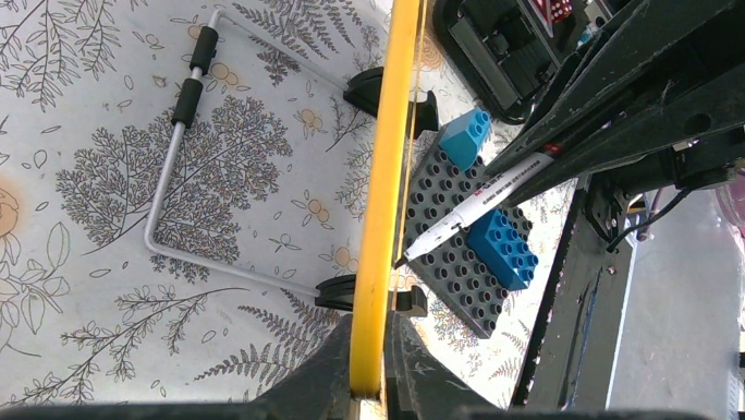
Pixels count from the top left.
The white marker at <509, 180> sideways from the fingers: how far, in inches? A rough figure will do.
Probably 2 inches to the right.
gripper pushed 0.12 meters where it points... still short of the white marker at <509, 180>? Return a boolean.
false
